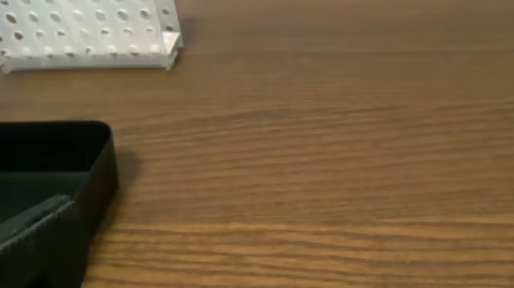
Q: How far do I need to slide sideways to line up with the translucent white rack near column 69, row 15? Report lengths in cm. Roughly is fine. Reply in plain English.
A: The left-right offset of the translucent white rack near column 69, row 15 with respect to the end effector is 24 centimetres left.
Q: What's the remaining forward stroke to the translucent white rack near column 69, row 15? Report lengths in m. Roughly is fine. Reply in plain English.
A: The approach-axis offset between the TCP and the translucent white rack near column 69, row 15 is 0.35 metres.
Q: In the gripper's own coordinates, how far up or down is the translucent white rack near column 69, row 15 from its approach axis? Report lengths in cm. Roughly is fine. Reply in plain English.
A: The up/down move of the end effector in its own frame that lines it up with the translucent white rack near column 69, row 15 is 9 centimetres down.
